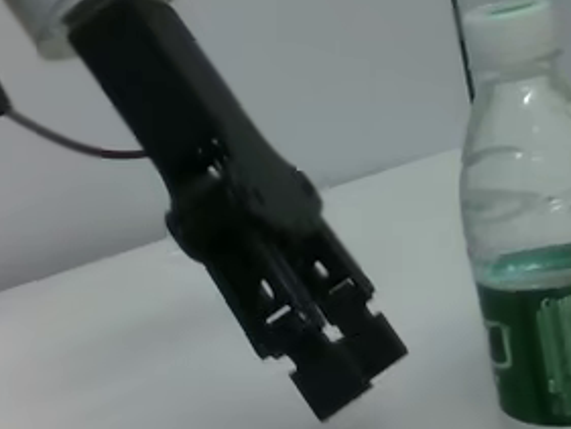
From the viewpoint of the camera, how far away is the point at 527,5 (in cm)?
41.2

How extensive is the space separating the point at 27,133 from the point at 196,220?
465mm

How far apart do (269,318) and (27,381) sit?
30.4 cm

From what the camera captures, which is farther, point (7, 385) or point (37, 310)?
point (37, 310)

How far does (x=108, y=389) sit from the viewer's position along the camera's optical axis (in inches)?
25.14

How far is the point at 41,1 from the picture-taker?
41.2 cm

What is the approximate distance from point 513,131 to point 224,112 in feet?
0.321

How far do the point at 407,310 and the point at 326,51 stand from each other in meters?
0.302

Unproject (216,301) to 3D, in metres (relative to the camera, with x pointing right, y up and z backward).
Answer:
(-0.039, -0.050, -0.726)

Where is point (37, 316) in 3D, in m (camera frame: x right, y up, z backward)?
(-0.146, -0.060, -0.771)

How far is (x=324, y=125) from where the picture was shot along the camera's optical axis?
90.7cm

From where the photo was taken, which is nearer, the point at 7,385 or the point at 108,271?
the point at 7,385

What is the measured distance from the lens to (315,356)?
1.326 feet

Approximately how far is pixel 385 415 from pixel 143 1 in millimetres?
220

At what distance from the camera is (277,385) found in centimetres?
59.4

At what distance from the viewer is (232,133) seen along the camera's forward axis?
1.332ft

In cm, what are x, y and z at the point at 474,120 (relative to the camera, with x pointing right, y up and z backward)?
(6.6, 3.3, -42.9)

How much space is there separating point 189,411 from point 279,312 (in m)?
0.199

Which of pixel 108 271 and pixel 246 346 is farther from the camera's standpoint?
pixel 108 271

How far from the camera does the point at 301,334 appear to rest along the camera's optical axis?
1.320 ft

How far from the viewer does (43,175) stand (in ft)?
2.794
